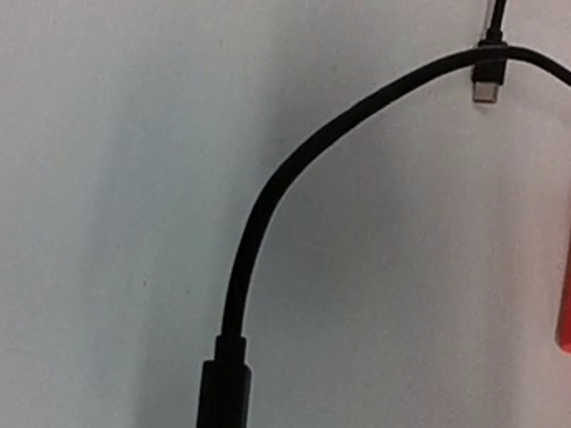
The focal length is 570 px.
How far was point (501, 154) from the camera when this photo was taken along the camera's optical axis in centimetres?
17.4

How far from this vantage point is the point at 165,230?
0.164 meters

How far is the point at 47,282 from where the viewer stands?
0.158 m

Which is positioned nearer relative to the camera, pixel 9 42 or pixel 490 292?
pixel 490 292

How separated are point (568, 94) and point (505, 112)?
0.028 m

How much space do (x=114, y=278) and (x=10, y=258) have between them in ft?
0.114

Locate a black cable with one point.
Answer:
(277, 184)

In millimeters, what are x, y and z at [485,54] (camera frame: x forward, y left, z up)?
(185, -69, 56)

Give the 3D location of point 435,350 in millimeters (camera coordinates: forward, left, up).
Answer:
(154, -43, -38)

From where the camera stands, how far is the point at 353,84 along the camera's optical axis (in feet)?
0.592

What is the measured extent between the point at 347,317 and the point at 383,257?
2.1 cm

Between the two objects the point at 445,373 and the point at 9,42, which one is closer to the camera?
the point at 445,373

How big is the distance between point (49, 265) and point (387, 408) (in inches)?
4.19

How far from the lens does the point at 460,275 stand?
0.161 metres

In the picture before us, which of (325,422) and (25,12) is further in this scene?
(25,12)

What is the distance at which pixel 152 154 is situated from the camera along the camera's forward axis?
0.172 metres

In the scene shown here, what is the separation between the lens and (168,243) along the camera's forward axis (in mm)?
163

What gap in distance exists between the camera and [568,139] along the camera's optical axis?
17.7 cm
